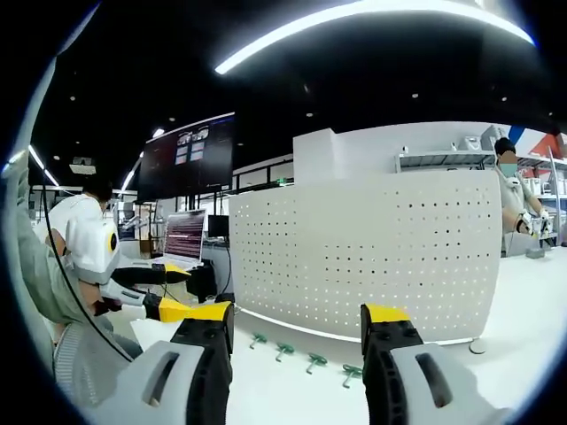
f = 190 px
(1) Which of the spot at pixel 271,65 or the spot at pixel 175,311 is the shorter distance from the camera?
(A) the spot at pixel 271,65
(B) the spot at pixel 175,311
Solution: B
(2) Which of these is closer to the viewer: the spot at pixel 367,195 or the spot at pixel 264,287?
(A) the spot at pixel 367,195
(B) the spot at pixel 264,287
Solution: A
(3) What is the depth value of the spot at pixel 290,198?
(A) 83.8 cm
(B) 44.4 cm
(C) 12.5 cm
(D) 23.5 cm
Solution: B
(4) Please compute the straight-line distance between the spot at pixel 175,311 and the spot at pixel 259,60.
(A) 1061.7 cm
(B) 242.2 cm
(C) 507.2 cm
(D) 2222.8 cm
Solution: B
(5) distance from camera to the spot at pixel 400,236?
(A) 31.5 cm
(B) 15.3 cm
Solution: A
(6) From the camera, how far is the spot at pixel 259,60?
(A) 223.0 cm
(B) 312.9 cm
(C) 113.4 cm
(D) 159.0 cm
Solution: D
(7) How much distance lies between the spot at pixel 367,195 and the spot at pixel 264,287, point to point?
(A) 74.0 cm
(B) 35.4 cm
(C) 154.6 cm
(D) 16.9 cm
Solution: B
